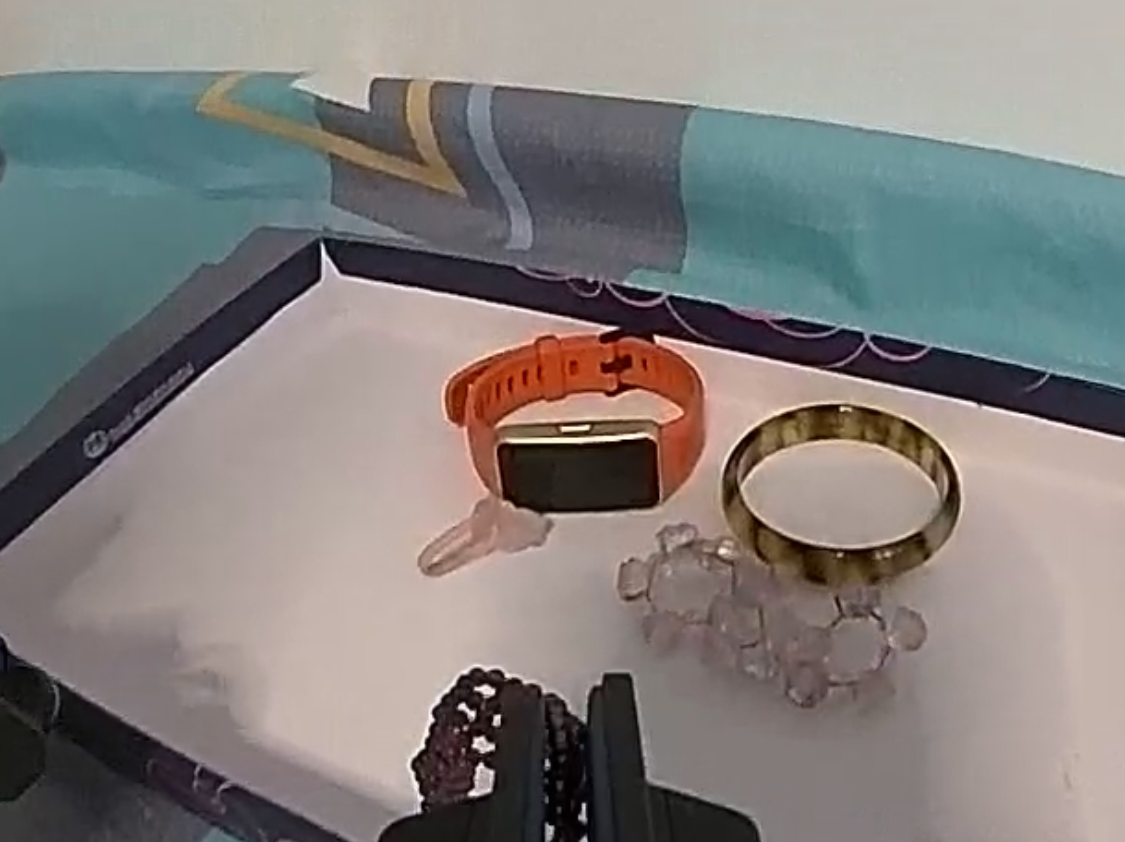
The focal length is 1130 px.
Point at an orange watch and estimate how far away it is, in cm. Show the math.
Position in the image: (553, 468)
Endpoints: (465, 428), (705, 418)
Size in pixels = sqrt((705 - 465)^2 + (428 - 418)^2) = 240 px
True size: about 6.2 cm
Depth = focal length * true size / size in pixels = 1130 * 6.2 / 240 = 29.2 cm
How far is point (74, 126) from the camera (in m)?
0.544
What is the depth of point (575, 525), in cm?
29.2
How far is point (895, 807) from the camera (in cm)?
21.6
